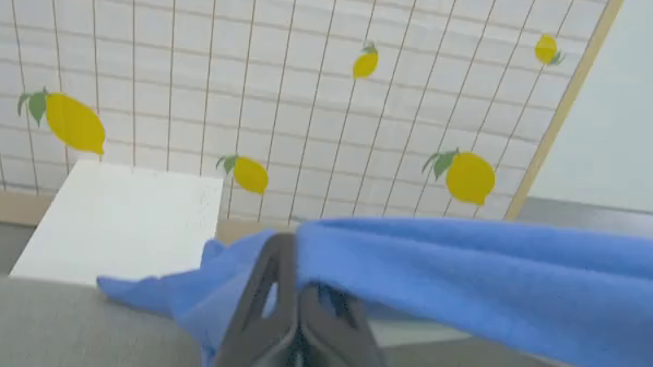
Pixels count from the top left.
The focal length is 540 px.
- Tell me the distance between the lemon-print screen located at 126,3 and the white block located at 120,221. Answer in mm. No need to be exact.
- 277 mm
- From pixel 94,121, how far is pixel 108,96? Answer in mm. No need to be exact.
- 47 mm
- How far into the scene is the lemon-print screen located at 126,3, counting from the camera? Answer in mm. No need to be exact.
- 663 mm
